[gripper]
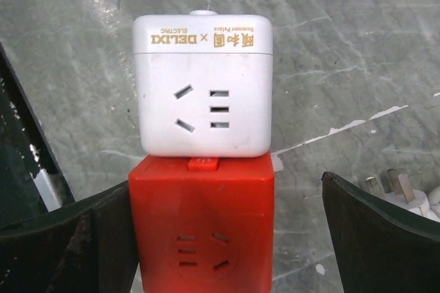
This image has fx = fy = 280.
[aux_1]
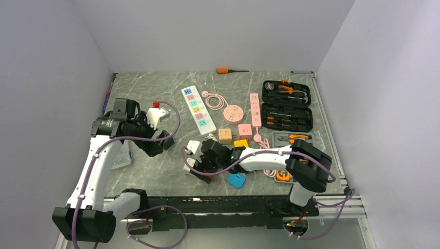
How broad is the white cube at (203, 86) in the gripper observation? Best guess: 0.054 meters.
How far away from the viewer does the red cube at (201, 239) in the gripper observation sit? About 0.112 meters from the camera.
